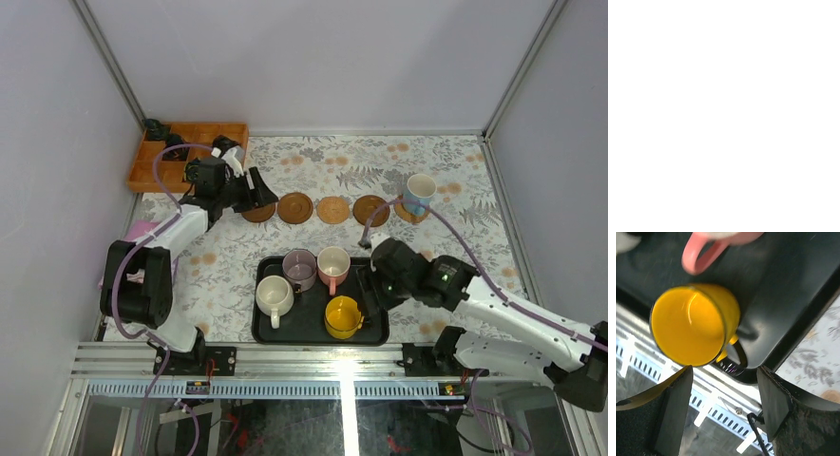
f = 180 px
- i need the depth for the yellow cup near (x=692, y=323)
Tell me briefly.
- Close to 26.5 centimetres.
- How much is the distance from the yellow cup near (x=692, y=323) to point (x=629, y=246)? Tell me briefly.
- Estimated: 12.5 centimetres.
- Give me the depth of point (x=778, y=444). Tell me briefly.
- Depth: 9.0 centimetres.
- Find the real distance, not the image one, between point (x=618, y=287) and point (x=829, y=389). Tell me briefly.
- Approximately 35.9 centimetres.
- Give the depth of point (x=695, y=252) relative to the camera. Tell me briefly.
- Depth: 15.6 centimetres.
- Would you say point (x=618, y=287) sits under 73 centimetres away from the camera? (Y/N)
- Y
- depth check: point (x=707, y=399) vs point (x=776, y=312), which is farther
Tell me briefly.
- point (x=707, y=399)
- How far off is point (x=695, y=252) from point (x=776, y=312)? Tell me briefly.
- approx 13.1 centimetres
